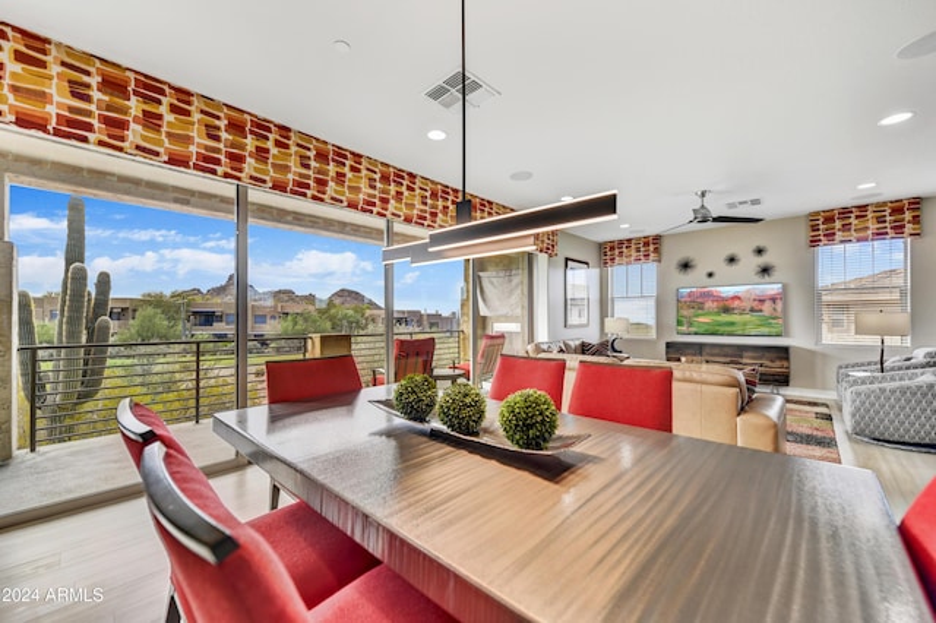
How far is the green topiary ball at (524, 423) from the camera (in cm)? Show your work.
Edge pixels: (528, 388), (528, 449)
Physical size ≈ 20.1 cm
Size in pixels = 449 − 388 = 61 px
Focal length ≈ 380 px
Distance from the camera = focal length × physical size / size in pixels = 380 × 20.1 / 61 = 125.2 cm
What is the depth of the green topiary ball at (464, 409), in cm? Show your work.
Edge pixels: (462, 382), (462, 435)
Physical size ≈ 19.8 cm
Size in pixels = 435 − 382 = 53 px
Distance from the camera = focal length × physical size / size in pixels = 380 × 19.8 / 53 = 142.0 cm
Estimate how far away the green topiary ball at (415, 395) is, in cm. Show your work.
Edge pixels: (415, 374), (415, 422)
Physical size ≈ 20.4 cm
Size in pixels = 422 − 374 = 48 px
Distance from the camera = focal length × physical size / size in pixels = 380 × 20.4 / 48 = 161.5 cm
